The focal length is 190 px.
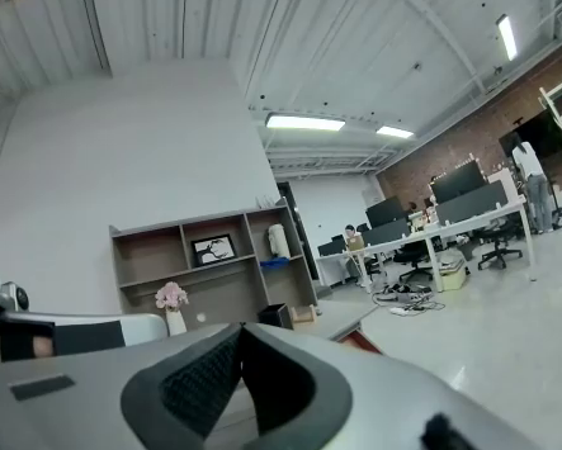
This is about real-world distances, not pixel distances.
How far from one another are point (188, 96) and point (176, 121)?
27.1 centimetres

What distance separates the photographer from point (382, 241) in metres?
2.75

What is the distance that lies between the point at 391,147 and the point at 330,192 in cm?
195.9

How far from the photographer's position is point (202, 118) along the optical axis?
1.12 meters

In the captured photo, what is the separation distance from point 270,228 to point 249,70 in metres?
1.81

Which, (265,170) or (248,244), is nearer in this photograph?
(248,244)

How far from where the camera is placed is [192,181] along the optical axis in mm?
971

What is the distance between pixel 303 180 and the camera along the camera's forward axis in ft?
15.44

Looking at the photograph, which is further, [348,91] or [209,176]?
[348,91]

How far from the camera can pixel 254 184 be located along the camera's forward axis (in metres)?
1.14

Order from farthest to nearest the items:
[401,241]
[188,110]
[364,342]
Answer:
[401,241] > [188,110] > [364,342]

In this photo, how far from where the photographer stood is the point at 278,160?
12.321 ft

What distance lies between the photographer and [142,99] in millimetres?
972

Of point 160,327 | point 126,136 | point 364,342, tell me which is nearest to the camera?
point 160,327

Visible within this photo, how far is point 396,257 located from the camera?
10.091ft

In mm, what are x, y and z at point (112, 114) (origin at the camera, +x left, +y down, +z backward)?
(1057, -748, -848)

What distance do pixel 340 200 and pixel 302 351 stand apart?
5130 mm

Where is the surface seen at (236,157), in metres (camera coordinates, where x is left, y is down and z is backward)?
(0.269, -0.426, -1.144)

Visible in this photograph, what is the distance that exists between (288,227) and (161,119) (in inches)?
41.63

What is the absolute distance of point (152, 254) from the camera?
2.530 ft

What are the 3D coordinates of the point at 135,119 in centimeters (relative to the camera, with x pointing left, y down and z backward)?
(89.7, -69.5, -91.2)

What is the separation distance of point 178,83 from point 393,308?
122.54 inches

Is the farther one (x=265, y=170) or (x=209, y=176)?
(x=265, y=170)
